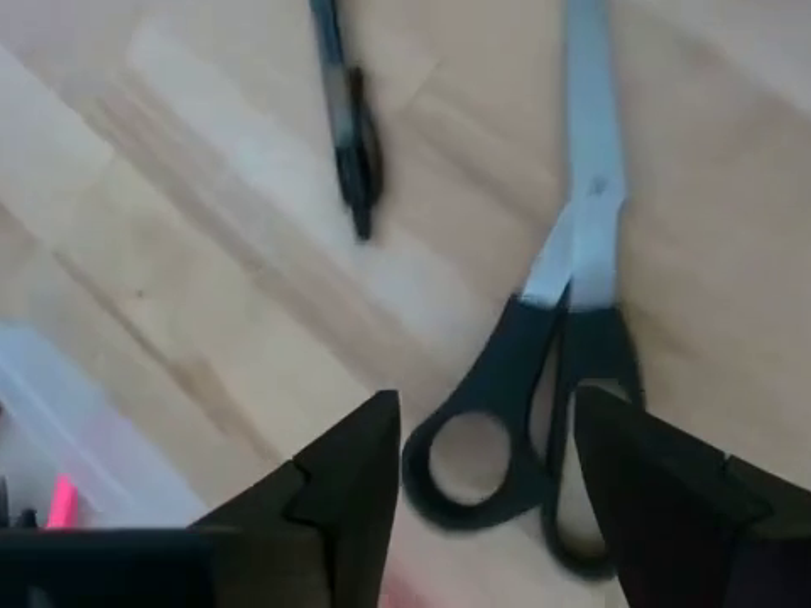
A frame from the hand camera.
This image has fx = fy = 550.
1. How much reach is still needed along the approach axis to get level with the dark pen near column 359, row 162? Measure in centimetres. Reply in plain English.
The axial distance from the jaws to the dark pen near column 359, row 162 is 6.7cm.
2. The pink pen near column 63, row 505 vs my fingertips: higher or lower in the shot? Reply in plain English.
In the shot, the pink pen near column 63, row 505 appears lower than the fingertips.
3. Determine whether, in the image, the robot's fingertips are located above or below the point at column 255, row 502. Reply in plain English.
The robot's fingertips appear above the point at column 255, row 502 in the image.
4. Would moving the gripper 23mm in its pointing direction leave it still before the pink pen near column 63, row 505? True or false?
true
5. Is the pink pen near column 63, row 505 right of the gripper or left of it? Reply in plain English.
To center on the pink pen near column 63, row 505, the arm must translate left.
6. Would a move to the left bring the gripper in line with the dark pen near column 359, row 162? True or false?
true
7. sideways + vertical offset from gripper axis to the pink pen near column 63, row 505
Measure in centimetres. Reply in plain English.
Aligning the claw with the pink pen near column 63, row 505 in the end effector's frame takes 13.7cm left and 7.1cm down.
